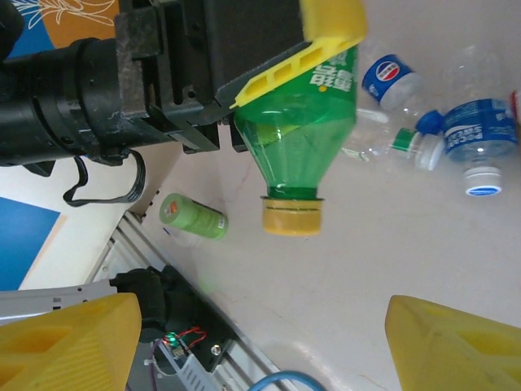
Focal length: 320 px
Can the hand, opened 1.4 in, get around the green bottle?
no
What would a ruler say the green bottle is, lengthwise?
4.5 in
